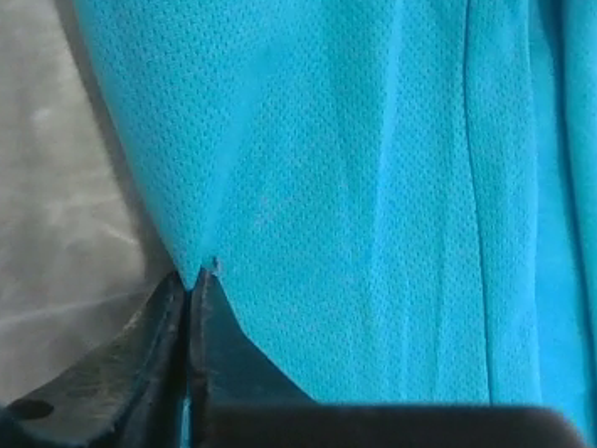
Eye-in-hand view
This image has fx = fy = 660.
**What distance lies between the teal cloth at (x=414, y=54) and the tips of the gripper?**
That's about 7.5 cm.

